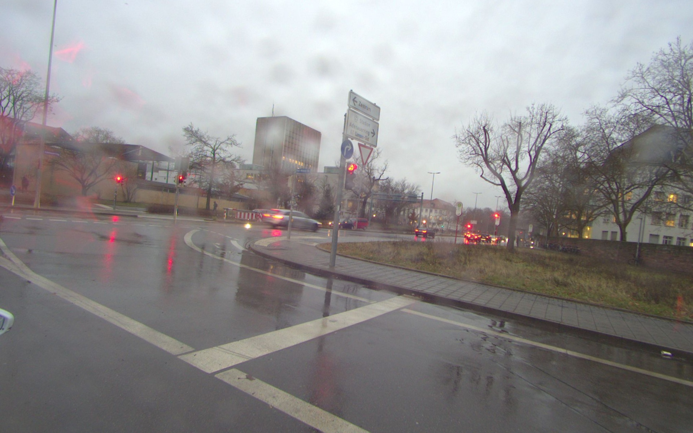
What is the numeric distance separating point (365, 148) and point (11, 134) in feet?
33.3

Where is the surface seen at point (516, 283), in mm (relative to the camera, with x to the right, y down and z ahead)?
(5140, 1692, 10878)

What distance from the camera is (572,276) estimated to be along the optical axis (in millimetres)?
12738

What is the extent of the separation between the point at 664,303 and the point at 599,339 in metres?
4.97

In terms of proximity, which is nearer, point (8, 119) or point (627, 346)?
point (627, 346)

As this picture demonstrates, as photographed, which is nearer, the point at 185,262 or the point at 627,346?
the point at 627,346

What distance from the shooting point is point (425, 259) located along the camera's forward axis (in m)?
13.7

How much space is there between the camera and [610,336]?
6710mm

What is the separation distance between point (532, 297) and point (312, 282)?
5.92 m

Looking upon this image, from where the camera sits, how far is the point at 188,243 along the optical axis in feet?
42.7

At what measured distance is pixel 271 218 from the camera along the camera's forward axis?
25.9 meters

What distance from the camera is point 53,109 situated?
10538 millimetres

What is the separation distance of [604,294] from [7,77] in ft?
66.0

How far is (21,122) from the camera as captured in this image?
10.1m

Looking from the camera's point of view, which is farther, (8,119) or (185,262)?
(8,119)

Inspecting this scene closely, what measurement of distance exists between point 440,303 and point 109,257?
7820 millimetres

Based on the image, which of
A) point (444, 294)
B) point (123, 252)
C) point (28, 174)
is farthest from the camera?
point (28, 174)

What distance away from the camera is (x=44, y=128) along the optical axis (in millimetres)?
10528

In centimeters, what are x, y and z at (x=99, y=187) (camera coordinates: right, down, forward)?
(-3458, -515, 4945)

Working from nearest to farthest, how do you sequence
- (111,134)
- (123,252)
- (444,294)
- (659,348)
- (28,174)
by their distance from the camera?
(659,348), (444,294), (123,252), (28,174), (111,134)

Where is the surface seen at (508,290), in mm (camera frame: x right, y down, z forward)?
(4554, 1758, 10095)

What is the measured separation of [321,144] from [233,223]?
20671 mm

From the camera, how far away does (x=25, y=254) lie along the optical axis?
33.9 feet
